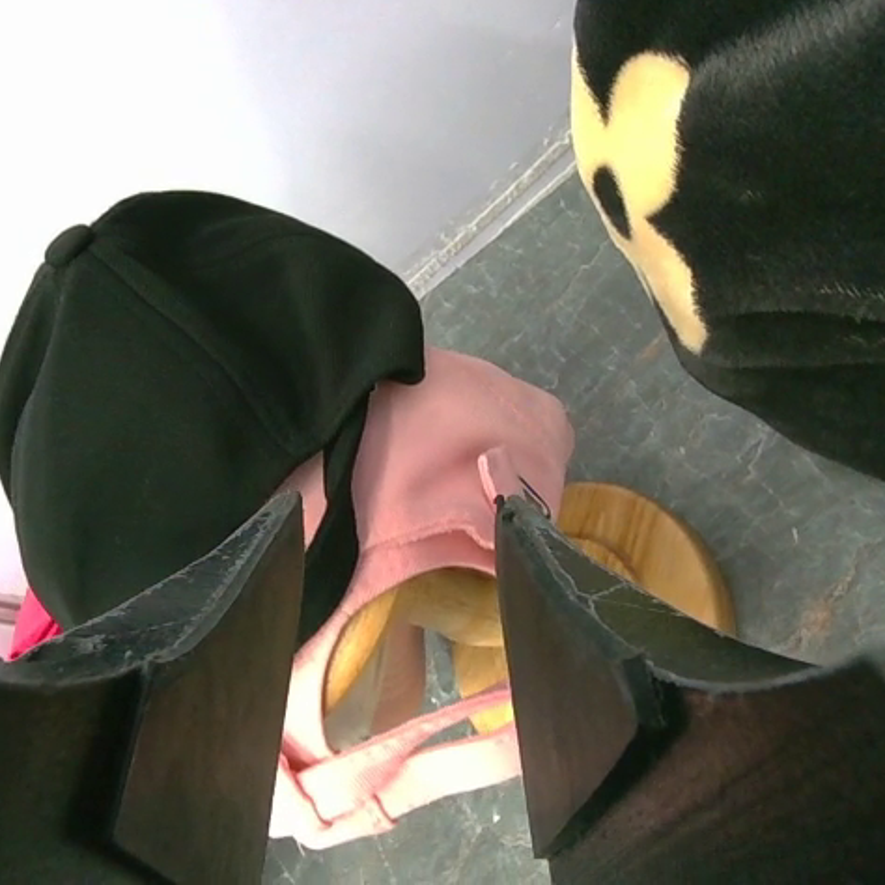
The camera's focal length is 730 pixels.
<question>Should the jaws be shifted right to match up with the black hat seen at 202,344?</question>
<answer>No</answer>
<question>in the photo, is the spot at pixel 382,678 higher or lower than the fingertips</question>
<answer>Lower</answer>
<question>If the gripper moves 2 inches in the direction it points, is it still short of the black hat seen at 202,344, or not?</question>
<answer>Yes</answer>
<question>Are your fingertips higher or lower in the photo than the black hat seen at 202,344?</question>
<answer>Lower</answer>
